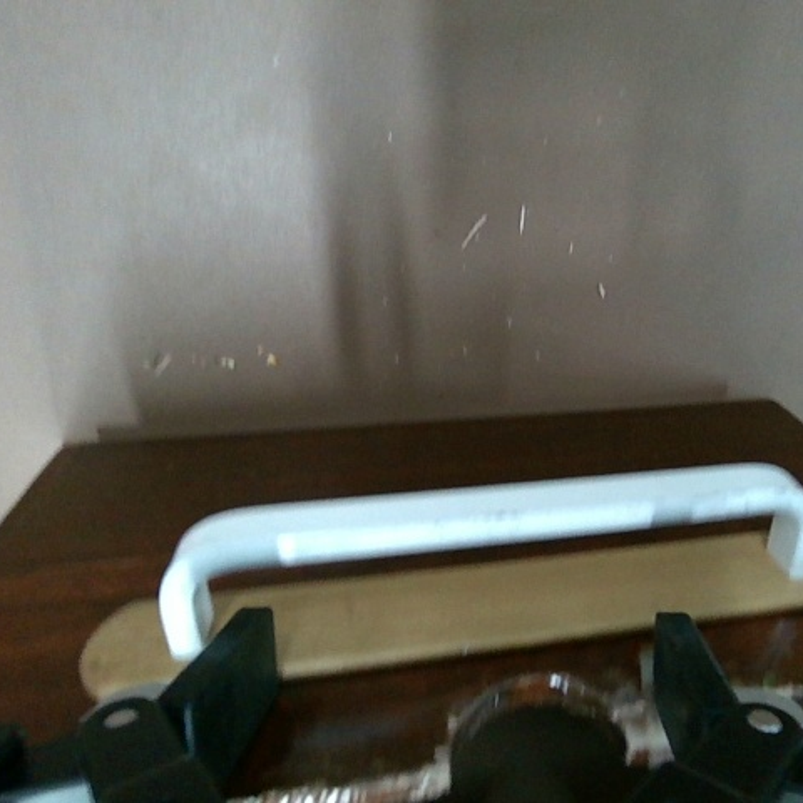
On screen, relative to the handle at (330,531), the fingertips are lower.
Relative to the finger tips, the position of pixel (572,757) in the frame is lower.
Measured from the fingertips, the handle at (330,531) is 44 mm away.
